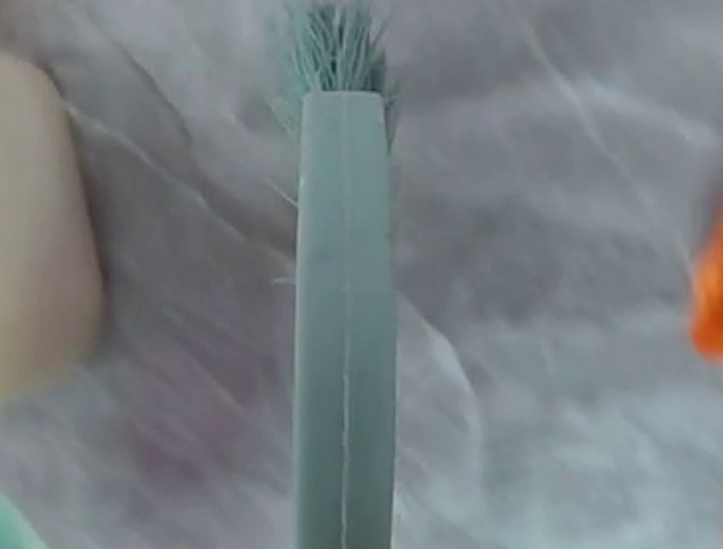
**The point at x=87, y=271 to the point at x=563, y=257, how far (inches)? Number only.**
9.4

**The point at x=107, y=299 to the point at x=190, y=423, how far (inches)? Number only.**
3.1

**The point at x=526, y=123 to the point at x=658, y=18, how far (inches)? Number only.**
2.3

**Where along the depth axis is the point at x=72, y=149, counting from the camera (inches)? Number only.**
15.9

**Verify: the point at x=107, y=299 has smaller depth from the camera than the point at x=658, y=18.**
no

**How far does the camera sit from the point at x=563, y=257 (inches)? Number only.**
10.6

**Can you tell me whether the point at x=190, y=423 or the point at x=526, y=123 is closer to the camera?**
point at x=526, y=123

